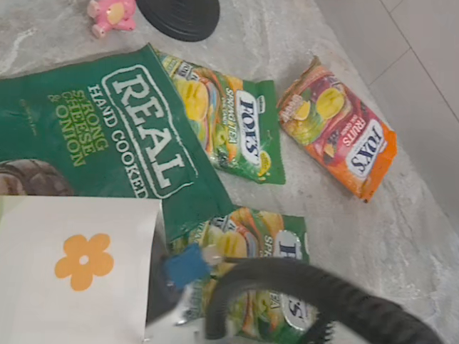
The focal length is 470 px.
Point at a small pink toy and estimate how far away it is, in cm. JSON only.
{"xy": [112, 9], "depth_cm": 52.6}
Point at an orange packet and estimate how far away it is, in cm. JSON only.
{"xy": [330, 122], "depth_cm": 58.6}
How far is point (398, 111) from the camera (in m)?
0.74
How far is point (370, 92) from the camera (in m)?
0.77
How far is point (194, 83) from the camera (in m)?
0.53
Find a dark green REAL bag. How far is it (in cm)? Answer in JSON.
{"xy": [83, 127], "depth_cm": 46.4}
